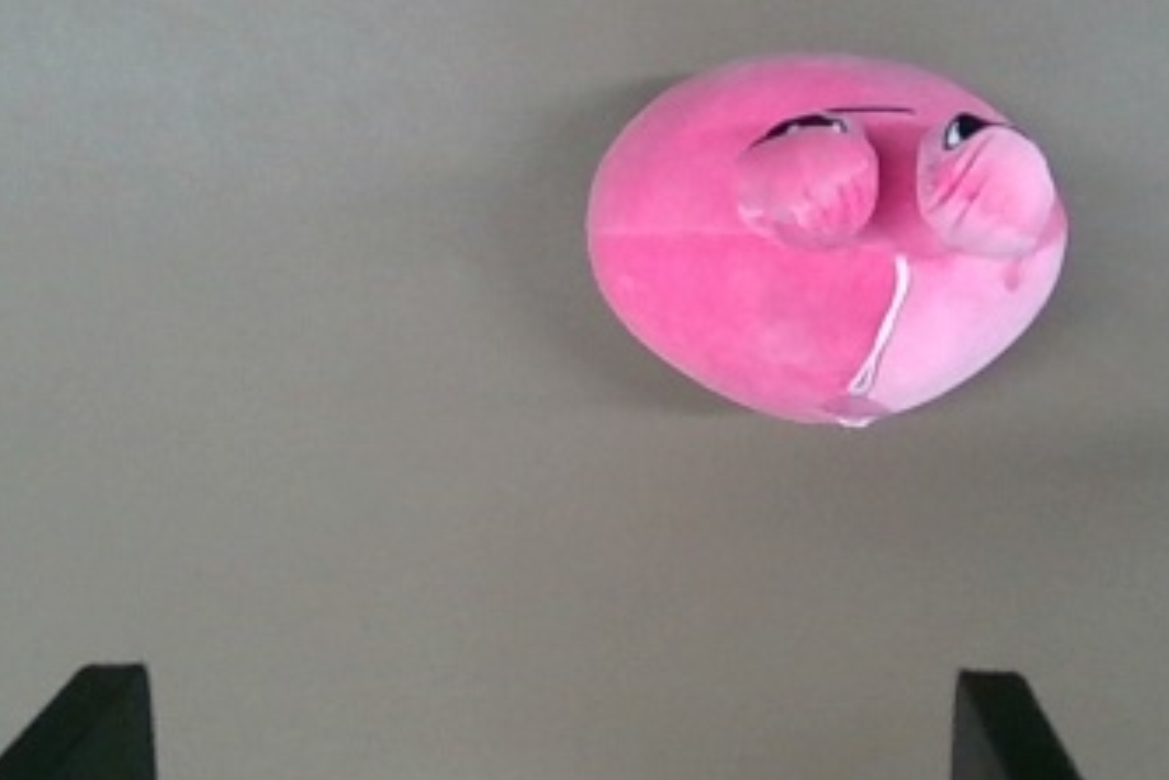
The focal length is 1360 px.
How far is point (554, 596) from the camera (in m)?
0.645
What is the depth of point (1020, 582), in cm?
64.8
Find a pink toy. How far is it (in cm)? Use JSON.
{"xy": [824, 232], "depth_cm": 44.4}
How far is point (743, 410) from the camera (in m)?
0.640
